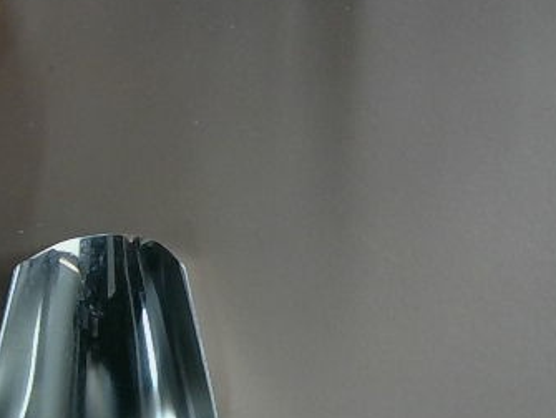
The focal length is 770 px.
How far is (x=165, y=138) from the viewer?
33.2 centimetres

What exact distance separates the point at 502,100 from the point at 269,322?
140mm

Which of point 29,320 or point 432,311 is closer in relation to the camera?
point 29,320

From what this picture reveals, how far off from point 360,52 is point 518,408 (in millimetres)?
170

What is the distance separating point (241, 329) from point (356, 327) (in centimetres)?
5.0

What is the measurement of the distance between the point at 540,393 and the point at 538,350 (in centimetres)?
1.9

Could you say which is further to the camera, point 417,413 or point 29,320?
point 417,413

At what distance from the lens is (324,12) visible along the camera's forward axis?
1.093 feet

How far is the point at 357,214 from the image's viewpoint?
332 mm

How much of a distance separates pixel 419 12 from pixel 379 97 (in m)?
0.041

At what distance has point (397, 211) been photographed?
0.332 m

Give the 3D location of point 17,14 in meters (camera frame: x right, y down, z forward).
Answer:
(-0.112, -0.084, 0.332)

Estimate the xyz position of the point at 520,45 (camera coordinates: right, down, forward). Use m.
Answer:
(0.106, -0.071, 0.334)

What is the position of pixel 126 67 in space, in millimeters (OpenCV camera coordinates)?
(-65, -61, 332)

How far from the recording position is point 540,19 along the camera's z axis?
33.4cm

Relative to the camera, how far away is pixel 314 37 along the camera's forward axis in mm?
333

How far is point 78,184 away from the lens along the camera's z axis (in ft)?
1.087

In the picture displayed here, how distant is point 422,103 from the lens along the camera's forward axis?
1.093 ft

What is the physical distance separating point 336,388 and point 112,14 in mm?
189

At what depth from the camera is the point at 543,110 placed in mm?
333

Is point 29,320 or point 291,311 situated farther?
point 291,311
